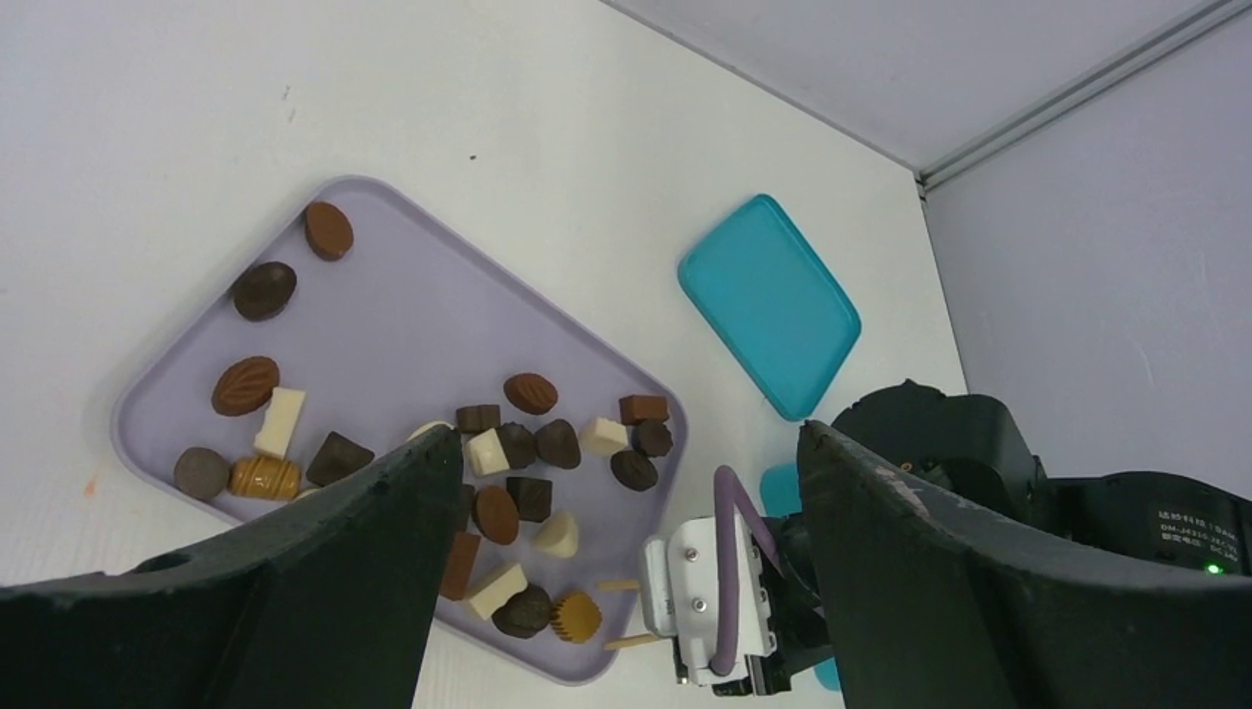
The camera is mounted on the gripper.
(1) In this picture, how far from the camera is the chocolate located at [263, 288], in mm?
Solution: 340
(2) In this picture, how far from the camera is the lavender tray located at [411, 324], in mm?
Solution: 403
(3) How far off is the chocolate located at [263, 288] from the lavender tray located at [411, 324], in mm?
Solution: 87
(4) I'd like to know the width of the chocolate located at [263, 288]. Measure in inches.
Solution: 1.4
